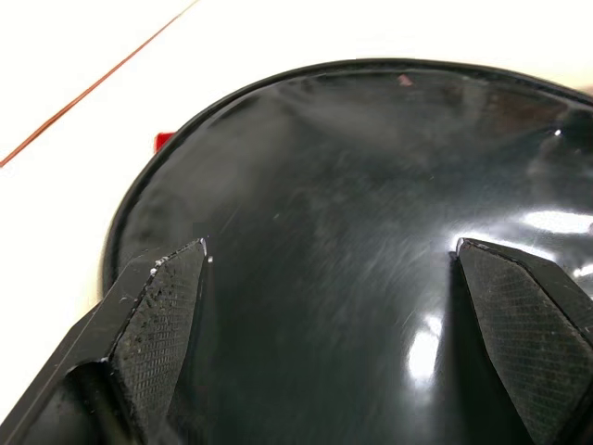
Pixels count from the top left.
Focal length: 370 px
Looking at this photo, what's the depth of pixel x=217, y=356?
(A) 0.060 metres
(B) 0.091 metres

(B) 0.091 metres

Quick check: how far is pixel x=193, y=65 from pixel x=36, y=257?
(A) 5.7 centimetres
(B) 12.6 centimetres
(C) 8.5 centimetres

(B) 12.6 centimetres

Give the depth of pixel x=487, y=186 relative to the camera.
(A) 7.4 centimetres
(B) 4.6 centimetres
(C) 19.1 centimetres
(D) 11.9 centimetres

(D) 11.9 centimetres

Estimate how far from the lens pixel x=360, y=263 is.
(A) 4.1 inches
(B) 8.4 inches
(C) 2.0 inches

(A) 4.1 inches

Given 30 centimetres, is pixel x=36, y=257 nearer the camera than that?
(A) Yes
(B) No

(A) Yes

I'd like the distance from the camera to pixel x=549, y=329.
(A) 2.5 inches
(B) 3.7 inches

(A) 2.5 inches

